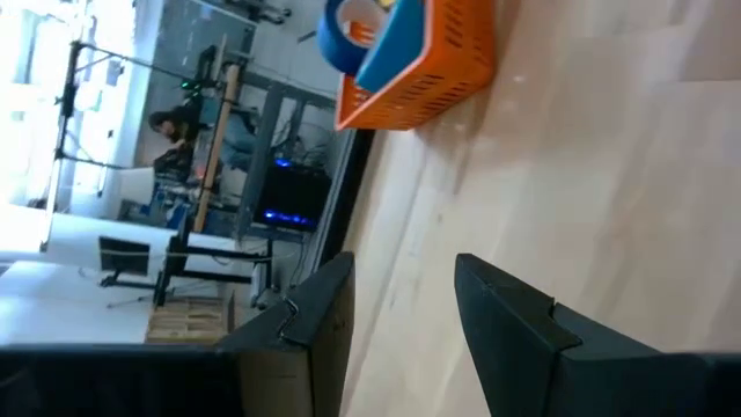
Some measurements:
Question: Relative to the gripper, where exactly is the orange basket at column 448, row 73: left/right, above/below, ahead/behind?
(1) right 3.1 cm, down 5.7 cm, forward 12.4 cm
(2) left 3.1 cm, down 5.7 cm, forward 12.4 cm
(3) right 3.1 cm, up 5.7 cm, forward 12.4 cm
(4) left 3.1 cm, up 5.7 cm, forward 12.4 cm
Answer: (3)

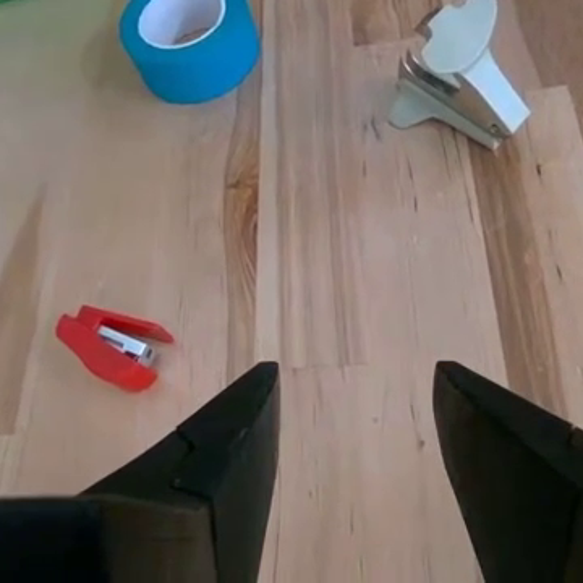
Question: Relative to the gripper, where exactly is the blue tape roll: left/right, above/below, ahead/behind?
(1) left 6.5 cm, up 6.6 cm, forward 15.9 cm
(2) right 6.5 cm, down 6.6 cm, forward 15.9 cm
(3) left 6.5 cm, down 6.6 cm, forward 15.9 cm
(4) right 6.5 cm, up 6.6 cm, forward 15.9 cm
Answer: (1)

